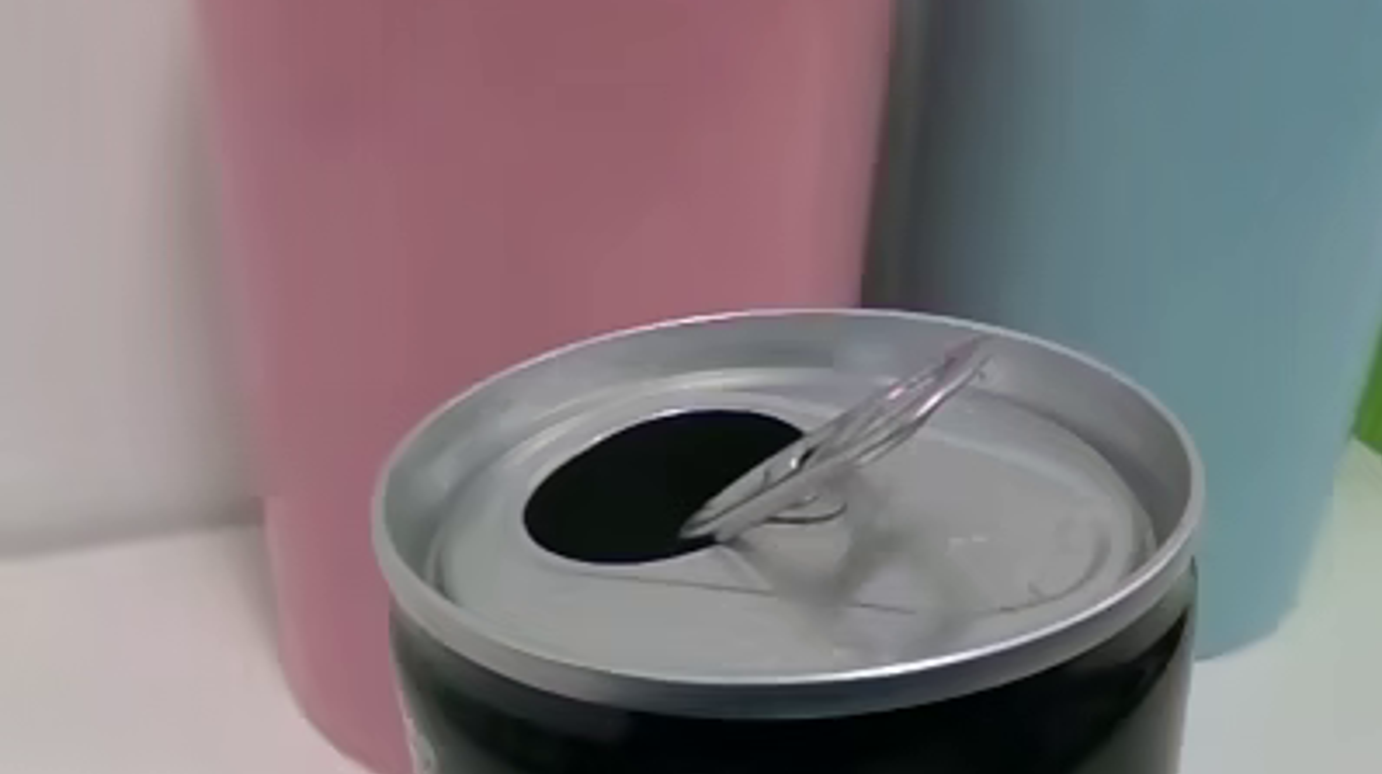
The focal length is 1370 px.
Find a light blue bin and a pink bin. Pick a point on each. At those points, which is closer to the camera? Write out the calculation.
Light blue bin: at (1217, 126), depth ≈ 33.2 cm
Pink bin: at (442, 88), depth ≈ 25.4 cm
Compare the depths: 25.4 < 33.2
Closer: pink bin
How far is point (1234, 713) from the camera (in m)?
0.390
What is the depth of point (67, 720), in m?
0.349
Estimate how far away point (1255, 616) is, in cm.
41.4
